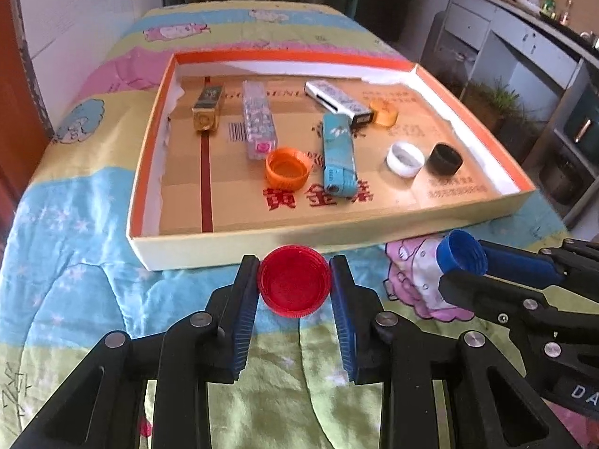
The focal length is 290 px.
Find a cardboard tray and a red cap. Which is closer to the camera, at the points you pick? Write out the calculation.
Cardboard tray: at (302, 236), depth ≈ 14.1 cm
Red cap: at (294, 282), depth ≈ 12.0 cm
Comparison: 12.0 < 14.1
Answer: red cap
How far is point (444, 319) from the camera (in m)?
0.14
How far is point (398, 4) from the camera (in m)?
1.95
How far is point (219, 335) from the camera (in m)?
0.07
